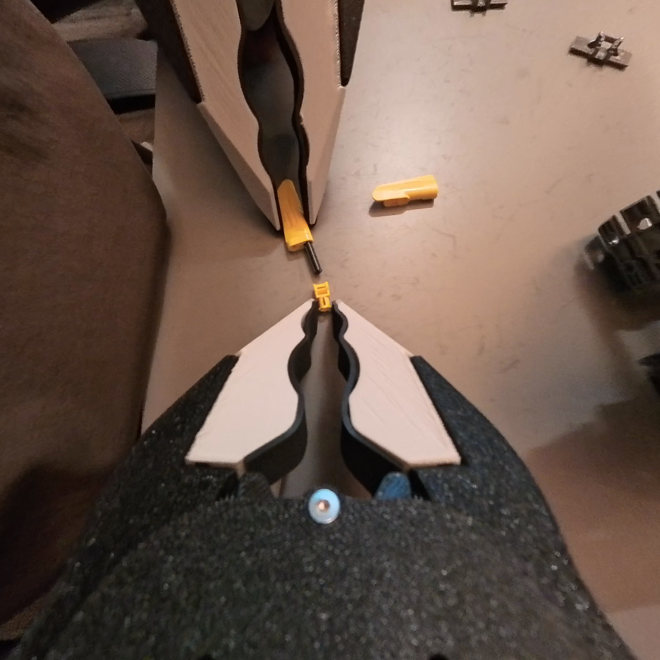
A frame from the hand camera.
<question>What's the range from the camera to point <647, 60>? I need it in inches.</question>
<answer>7.3 inches</answer>
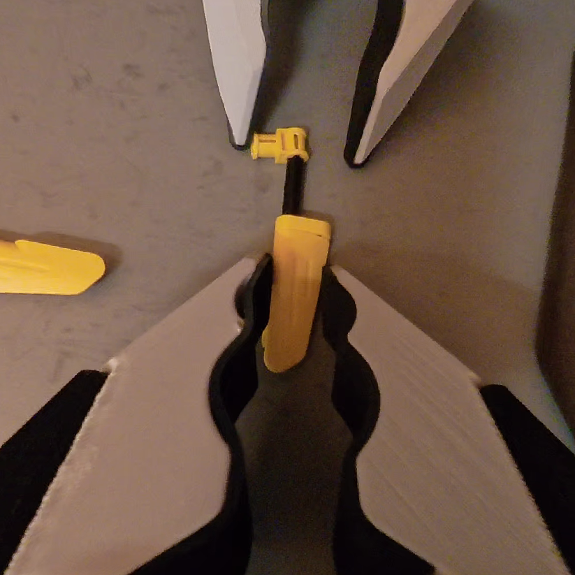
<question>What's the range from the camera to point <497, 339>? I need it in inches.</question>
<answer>6.4 inches</answer>
